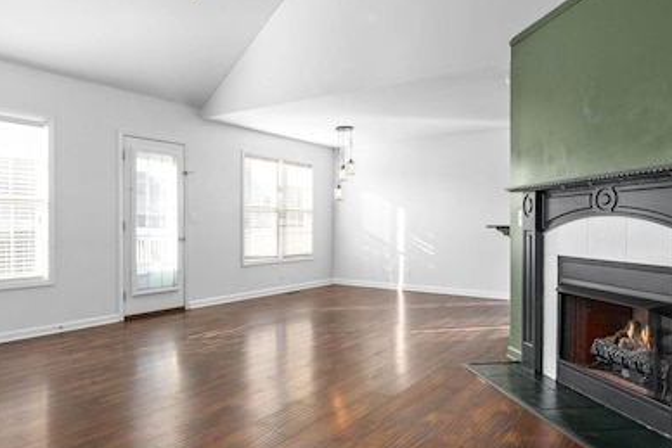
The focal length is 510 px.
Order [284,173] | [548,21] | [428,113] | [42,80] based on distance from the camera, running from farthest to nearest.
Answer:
[284,173] > [428,113] > [42,80] > [548,21]

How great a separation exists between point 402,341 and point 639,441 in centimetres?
249

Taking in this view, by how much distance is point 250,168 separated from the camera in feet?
26.1

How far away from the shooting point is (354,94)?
551 centimetres

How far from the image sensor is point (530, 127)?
3.97 meters

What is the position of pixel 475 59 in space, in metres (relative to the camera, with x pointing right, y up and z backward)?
(1.22, 1.43, -4.48)

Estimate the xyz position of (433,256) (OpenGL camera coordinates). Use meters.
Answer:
(1.57, -0.53, -8.25)

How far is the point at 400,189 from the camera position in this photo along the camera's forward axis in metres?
8.61

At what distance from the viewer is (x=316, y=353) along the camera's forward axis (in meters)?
4.52

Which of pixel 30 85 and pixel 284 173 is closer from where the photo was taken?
pixel 30 85

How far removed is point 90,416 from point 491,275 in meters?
5.96

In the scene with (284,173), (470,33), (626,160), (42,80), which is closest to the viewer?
(626,160)

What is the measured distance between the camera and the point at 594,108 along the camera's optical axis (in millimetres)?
3268

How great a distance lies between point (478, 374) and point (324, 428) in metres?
1.46

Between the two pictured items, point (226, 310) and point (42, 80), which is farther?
point (226, 310)

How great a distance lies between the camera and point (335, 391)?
349 cm

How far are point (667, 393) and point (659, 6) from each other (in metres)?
2.10

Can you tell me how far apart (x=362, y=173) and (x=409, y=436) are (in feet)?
21.6

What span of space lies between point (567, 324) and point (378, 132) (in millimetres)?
4856

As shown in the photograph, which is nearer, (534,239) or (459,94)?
(534,239)

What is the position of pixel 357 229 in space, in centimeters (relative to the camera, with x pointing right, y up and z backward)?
(39, -9, -920)

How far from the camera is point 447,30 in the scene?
465 cm

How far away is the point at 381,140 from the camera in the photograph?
28.4ft
